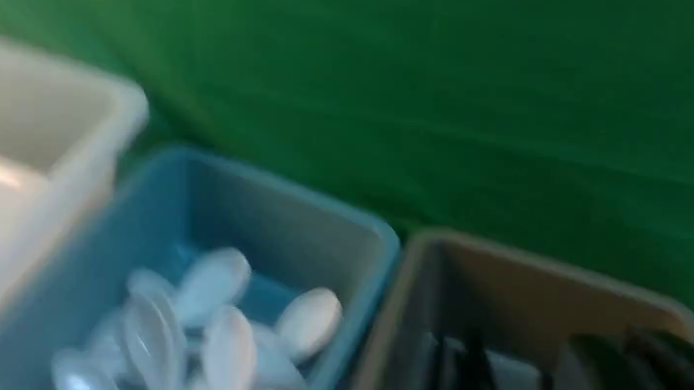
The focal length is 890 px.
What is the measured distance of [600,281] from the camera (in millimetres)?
708

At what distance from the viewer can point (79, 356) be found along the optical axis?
0.665 m

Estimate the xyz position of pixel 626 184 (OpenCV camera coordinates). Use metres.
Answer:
(0.207, -0.008, 0.673)

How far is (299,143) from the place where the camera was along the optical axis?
73.9 cm

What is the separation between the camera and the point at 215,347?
0.671 metres

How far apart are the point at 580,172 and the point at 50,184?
0.393 metres

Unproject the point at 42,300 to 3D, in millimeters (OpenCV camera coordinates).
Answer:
(-220, 76, 633)

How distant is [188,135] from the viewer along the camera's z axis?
0.767 meters

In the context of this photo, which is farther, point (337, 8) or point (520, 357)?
point (520, 357)

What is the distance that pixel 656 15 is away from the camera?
1.950 ft

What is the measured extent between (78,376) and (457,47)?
1.201 feet

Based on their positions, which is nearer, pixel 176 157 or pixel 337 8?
pixel 337 8

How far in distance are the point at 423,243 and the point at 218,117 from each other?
0.202 m

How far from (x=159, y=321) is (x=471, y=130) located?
27.9cm

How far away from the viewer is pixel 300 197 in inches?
29.10

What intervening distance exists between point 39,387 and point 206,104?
0.858 feet

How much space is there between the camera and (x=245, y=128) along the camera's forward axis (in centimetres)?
74.6

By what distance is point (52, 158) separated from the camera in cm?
77.4

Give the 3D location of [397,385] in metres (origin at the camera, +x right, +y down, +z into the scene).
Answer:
(0.038, 0.142, 0.670)

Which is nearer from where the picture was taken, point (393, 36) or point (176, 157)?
point (393, 36)

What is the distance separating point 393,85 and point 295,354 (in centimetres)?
22.6
